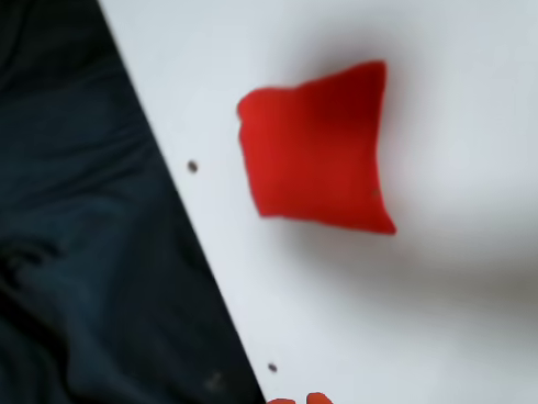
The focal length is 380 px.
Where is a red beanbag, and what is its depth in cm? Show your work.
Position in the image: (333, 125)
Edges: (311, 82), (320, 222)
Apparent span = sqrt((320 - 311)**2 + (222 - 82)**2) = 140 px
True span ~ 7.5 cm
Distance from the camera = focal length * true span / apparent span = 380 * 7.5 / 140 = 20.4 cm
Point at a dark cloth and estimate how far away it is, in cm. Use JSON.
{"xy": [87, 348], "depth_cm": 36.1}
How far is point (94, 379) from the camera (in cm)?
37.4
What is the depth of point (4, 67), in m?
0.315
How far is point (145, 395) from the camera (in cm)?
38.3
